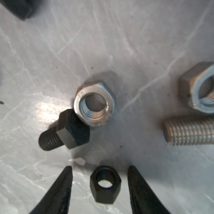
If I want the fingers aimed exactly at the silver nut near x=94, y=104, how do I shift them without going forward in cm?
0.2 to the left, then 5.1 up
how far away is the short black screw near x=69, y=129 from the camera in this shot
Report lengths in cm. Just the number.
6.7
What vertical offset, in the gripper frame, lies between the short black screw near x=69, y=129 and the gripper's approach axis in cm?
4.5 up
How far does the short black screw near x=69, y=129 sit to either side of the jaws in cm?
1.6 to the left
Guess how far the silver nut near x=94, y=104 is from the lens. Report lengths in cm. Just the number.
8.2
